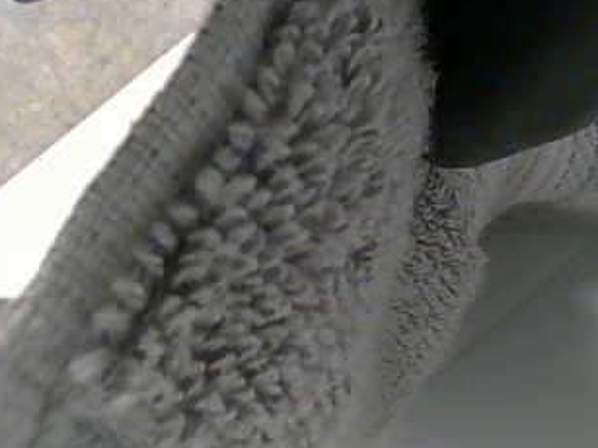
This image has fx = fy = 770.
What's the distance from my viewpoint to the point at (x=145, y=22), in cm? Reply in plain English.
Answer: The point at (x=145, y=22) is at a depth of 68.1 centimeters.
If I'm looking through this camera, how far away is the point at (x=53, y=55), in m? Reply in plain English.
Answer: Seen from the camera, the point at (x=53, y=55) lies at a depth of 0.668 meters.
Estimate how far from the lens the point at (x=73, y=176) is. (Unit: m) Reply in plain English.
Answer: The point at (x=73, y=176) has a depth from the camera of 0.602 meters.
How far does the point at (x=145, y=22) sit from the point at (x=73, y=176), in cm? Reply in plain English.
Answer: From the point at (x=73, y=176) to the point at (x=145, y=22) it is 16.6 centimeters.
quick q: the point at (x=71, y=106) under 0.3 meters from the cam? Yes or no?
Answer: no
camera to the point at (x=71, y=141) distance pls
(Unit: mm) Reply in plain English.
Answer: The point at (x=71, y=141) is at a depth of 673 millimeters.
